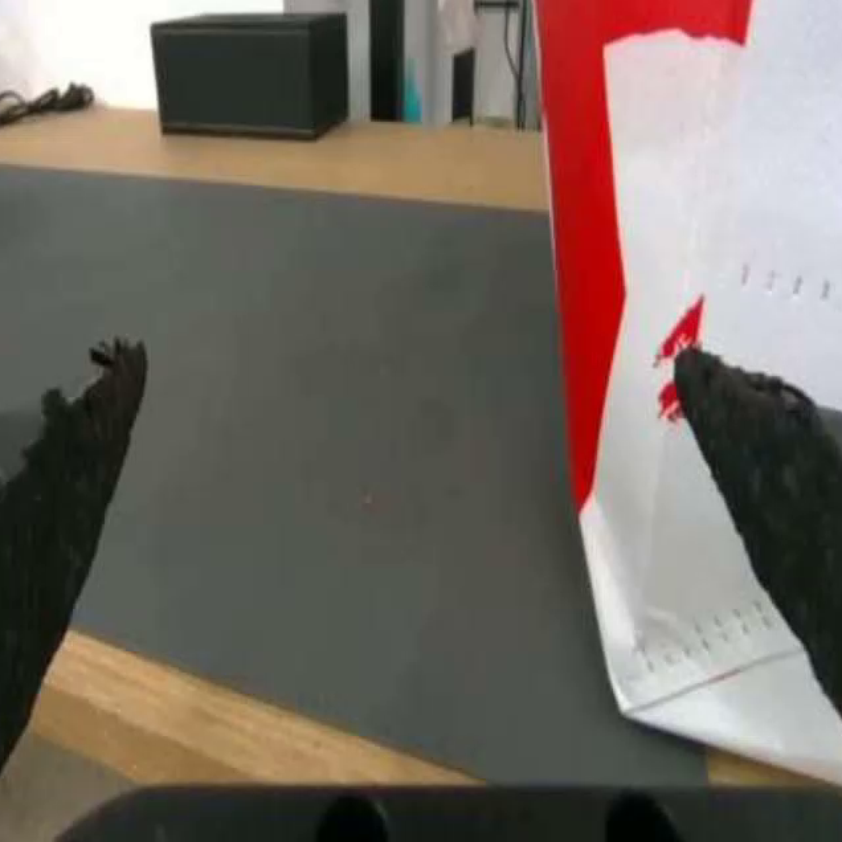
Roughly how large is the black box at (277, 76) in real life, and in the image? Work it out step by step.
Actual size ≈ 22.7 cm
Edge pixels: (157, 78), (348, 75)
Size in pixels = √((348 − 157)² + (78 − 75)²) = 191 px
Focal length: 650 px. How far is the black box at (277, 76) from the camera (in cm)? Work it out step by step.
Depth = focal length × actual size ÷ size in pixels = 650 × 22.7 ÷ 191 = 77.3 cm
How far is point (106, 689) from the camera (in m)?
0.20
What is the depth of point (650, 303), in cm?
16.7
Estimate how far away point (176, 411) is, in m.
0.32
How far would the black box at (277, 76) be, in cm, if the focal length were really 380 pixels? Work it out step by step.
Depth = focal length × actual size ÷ size in pixels = 380 × 22.7 ÷ 191 = 45.2 cm
